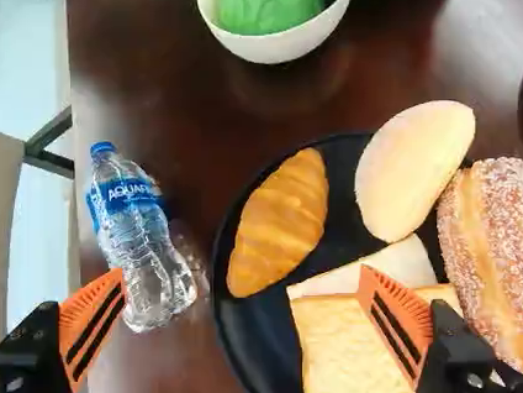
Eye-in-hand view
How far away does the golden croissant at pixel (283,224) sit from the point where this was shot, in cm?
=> 23.1 cm
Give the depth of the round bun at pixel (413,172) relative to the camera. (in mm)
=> 206 mm
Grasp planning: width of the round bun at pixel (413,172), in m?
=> 0.060 m
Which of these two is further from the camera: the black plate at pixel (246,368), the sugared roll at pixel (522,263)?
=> the black plate
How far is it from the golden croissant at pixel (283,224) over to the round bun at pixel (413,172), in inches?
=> 3.9 in
